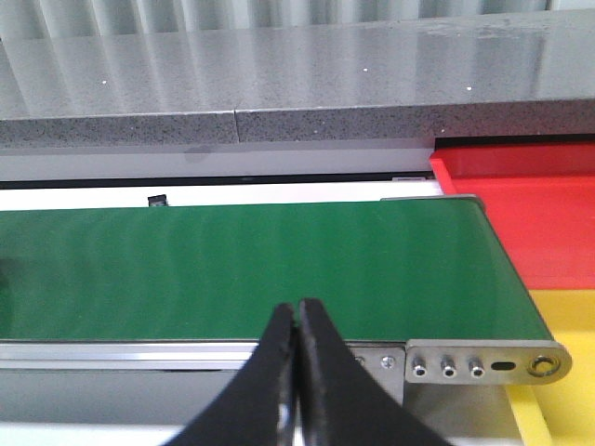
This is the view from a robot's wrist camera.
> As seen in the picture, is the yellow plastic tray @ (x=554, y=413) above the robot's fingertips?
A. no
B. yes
A
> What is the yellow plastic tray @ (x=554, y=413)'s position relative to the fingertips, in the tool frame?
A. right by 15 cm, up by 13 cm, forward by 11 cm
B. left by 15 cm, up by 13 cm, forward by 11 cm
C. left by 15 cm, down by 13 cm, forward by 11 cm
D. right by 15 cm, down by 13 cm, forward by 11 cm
D
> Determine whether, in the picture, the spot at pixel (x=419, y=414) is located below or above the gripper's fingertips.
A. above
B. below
B
